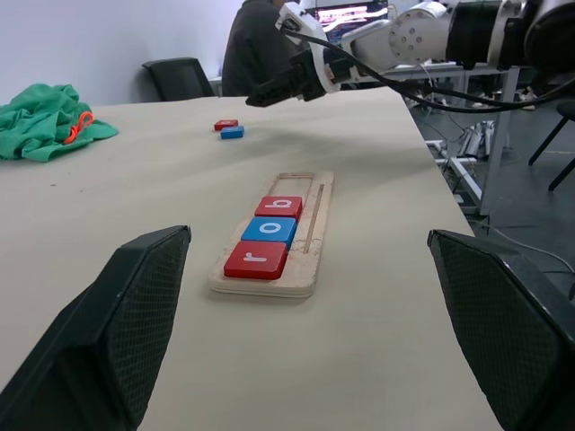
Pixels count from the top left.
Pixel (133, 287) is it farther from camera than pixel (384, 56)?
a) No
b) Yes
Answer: a
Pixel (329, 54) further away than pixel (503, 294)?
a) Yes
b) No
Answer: a
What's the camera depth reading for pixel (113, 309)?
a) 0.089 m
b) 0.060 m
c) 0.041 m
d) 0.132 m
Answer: b
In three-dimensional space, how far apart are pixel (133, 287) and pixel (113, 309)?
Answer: 0.006 m.
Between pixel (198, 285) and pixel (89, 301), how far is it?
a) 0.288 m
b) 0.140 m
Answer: b
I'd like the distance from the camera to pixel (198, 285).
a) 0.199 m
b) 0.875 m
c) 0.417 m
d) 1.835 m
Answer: a
